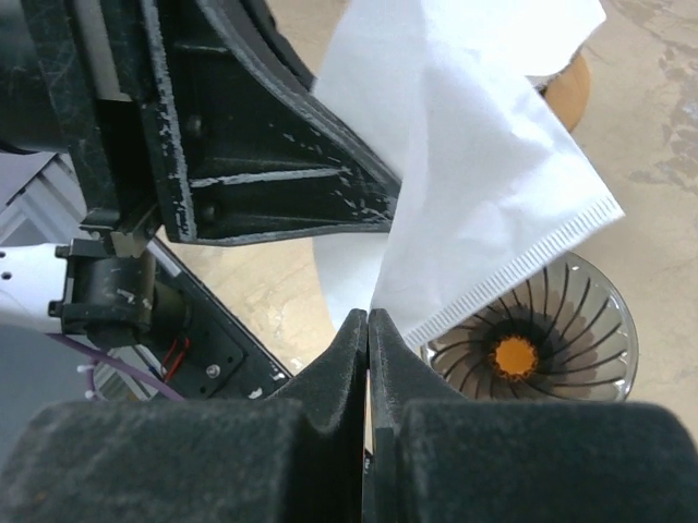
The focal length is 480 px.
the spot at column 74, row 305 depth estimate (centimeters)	37.2
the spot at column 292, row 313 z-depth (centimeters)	49.4
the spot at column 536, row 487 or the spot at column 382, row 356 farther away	spot at column 382, row 356
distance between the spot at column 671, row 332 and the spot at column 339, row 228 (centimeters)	37.4
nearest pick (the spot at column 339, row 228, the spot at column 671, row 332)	spot at column 339, row 228
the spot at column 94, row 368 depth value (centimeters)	51.7
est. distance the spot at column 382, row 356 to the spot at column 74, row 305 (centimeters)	34.8
